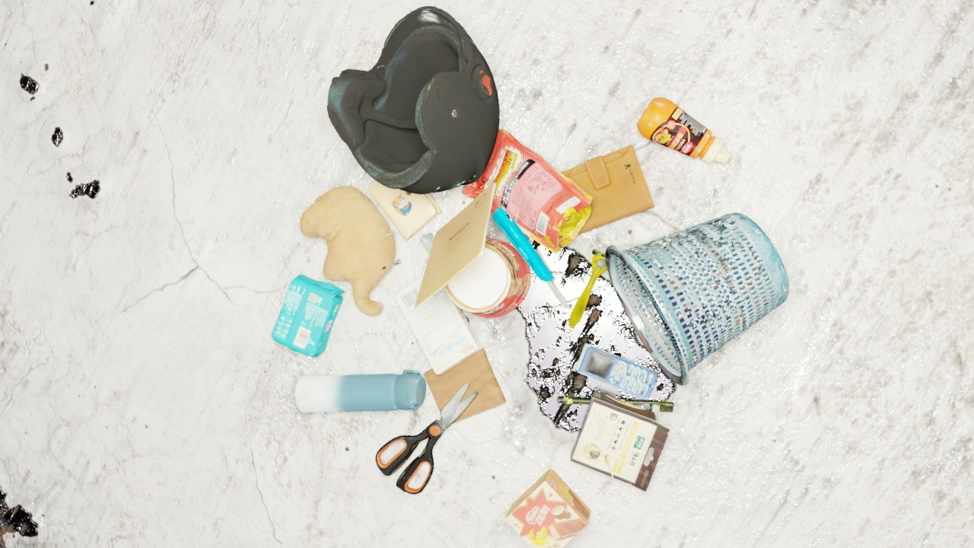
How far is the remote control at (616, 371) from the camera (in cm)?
111.7
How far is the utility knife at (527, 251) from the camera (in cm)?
112.4
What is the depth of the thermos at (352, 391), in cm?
119.2
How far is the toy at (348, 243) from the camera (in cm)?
118.6
